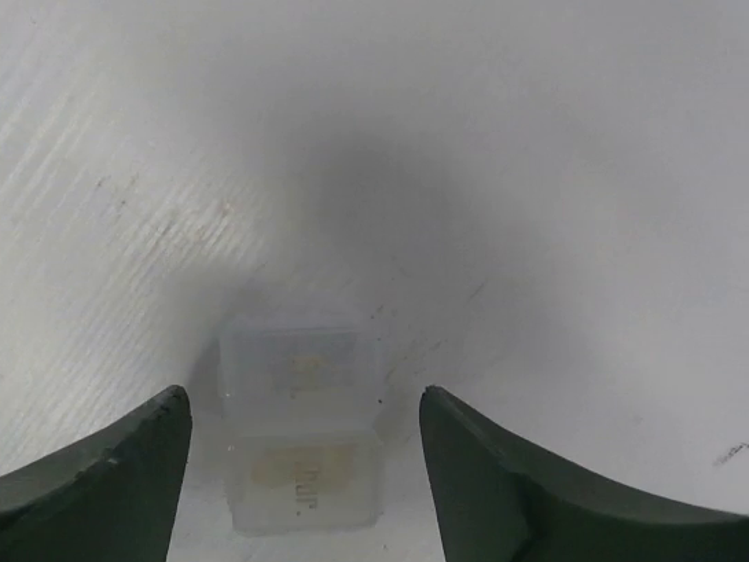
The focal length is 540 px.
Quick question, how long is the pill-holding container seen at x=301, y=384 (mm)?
Roughly 66 mm.

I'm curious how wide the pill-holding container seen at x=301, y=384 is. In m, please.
Roughly 0.042 m.

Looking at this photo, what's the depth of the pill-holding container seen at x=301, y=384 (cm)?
Roughly 15.7 cm.

